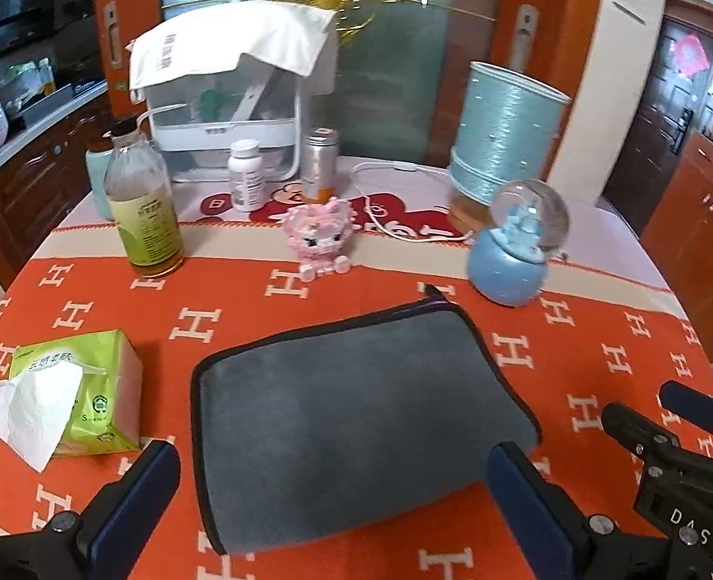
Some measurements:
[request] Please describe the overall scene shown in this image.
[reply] A table with a patterned orange covering holds a dark-edged grey cloth, with black gripper parts visible in the foreground. Various household items, including bottles, a tissue pack, a pink figurine and a snow globe, are arranged around it. Wooden cabinets and doors are visible in the background.
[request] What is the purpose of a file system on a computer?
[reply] A file system organises how data is stored on and retrieved from a storage device.
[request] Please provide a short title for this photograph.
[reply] Grey Cloth on a Patterned Tabletop
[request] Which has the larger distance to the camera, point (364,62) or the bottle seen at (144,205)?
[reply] Point (364,62)
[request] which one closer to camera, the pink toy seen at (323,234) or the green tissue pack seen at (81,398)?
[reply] The green tissue pack
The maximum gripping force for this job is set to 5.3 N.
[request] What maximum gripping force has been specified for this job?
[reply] The maximum gripping force is set to 5.3 N.
